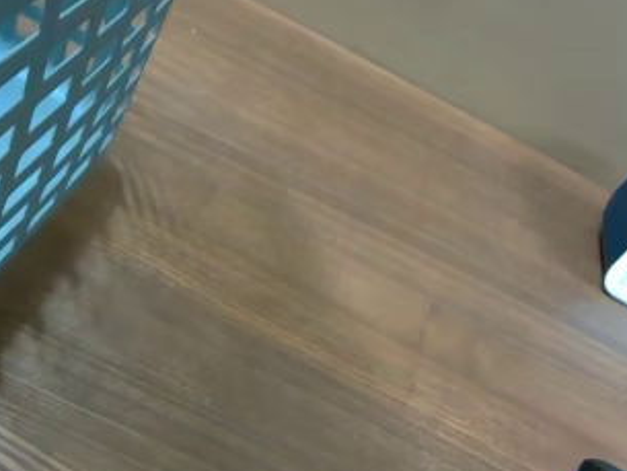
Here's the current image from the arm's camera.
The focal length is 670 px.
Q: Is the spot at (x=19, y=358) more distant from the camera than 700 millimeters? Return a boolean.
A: False
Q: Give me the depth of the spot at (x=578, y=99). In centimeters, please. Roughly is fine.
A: 65 centimeters.
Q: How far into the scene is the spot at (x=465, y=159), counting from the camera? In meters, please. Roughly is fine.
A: 0.61 meters.
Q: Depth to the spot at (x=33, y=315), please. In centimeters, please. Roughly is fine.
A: 32 centimeters.
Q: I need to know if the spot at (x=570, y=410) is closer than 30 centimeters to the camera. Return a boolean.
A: False
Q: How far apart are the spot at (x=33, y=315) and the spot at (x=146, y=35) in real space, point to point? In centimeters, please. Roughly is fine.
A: 15 centimeters.
